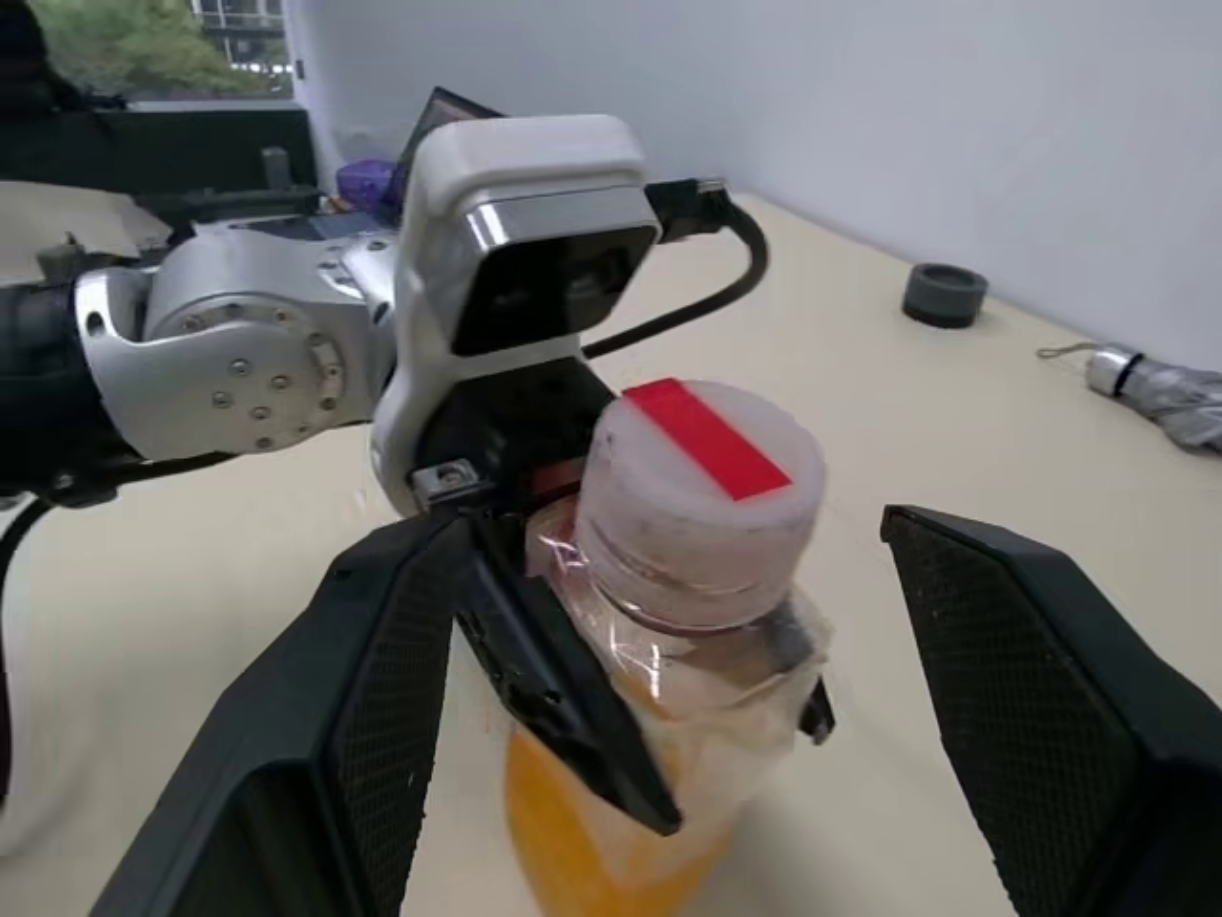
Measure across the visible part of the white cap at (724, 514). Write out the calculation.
Physical size ≈ 3.9 cm
Endpoints: (584, 474), (808, 538)
Size in pixels = √((808 − 584)² + (538 − 474)²) = 233 px
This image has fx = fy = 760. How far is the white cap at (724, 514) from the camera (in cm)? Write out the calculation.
Depth = focal length × physical size / size in pixels = 760 × 3.9 / 233 = 12.7 cm
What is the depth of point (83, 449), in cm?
22.2
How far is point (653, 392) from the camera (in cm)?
13.9
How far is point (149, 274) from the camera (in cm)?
23.5
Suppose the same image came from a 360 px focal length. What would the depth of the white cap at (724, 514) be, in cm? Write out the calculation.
Depth = focal length × physical size / size in pixels = 360 × 3.9 / 233 = 6.0 cm
